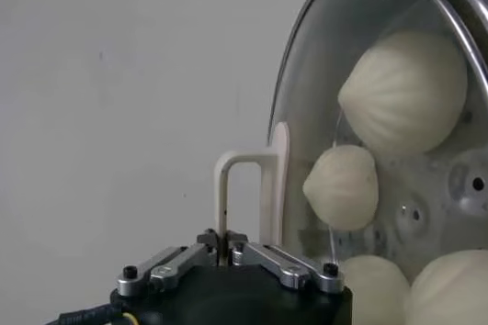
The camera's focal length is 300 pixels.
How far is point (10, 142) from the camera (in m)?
0.50
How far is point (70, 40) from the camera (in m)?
0.47
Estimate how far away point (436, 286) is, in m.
0.13
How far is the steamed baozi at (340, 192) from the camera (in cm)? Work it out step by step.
True size ≈ 7.3 cm
Opposite edges: (340, 146), (340, 229)
Apparent size = 229 − 146 = 83 px
Distance = focal length × true size ÷ apparent size = 300 × 7.3 ÷ 83 = 26.4 cm
